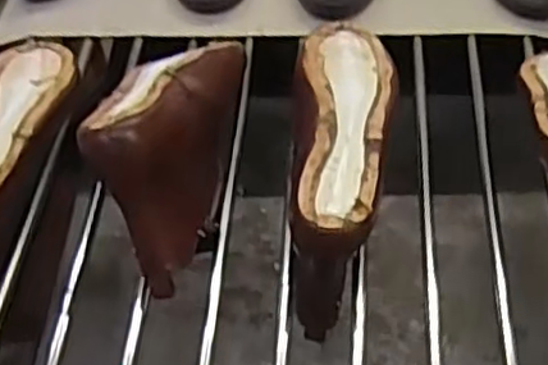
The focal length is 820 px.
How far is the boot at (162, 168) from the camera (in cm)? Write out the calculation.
Opposite edges: (214, 42), (157, 298)
Real size: about 22.5 cm
Apparent size = sqrt((214 - 157)^2 + (298 - 42)^2) = 262 px
Distance from the camera = focal length * real size / apparent size = 820 * 22.5 / 262 = 70.4 cm
